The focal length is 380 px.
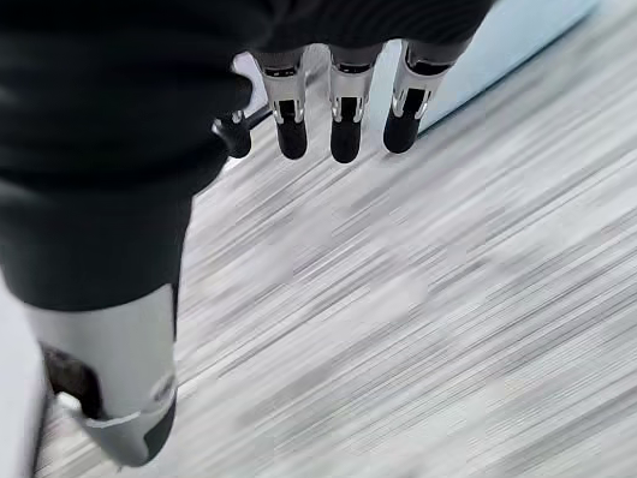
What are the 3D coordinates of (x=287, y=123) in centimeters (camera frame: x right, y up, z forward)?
(-1.3, 5.0, 16.4)

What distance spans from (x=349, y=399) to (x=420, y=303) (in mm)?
218

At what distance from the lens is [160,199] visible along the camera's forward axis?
0.06 metres

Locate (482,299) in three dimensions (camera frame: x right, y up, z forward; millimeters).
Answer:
(280, -104, 648)

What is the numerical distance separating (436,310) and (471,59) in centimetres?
49.2

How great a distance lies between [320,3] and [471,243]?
696 millimetres

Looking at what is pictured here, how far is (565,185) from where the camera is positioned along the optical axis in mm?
669

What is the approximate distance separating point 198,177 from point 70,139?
0.02 m

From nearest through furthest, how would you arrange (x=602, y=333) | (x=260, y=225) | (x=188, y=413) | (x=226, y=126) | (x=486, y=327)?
(x=226, y=126) < (x=602, y=333) < (x=486, y=327) < (x=188, y=413) < (x=260, y=225)

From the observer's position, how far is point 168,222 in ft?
0.22

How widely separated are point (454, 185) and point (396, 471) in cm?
53.5

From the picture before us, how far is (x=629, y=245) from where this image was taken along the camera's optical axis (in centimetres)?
57.7

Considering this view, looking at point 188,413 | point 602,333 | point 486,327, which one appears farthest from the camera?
point 188,413

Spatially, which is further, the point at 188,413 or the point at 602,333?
the point at 188,413

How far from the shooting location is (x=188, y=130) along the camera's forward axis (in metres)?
0.06

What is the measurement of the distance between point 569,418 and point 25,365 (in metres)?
1.24

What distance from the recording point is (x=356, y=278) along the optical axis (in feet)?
2.62

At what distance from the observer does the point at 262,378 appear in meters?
0.80

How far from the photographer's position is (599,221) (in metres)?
0.61

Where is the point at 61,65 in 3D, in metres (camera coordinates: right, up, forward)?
(-0.031, 0.021, 0.046)

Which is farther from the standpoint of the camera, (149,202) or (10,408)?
(10,408)

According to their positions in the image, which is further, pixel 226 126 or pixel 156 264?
pixel 226 126

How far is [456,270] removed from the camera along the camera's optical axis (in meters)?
0.69
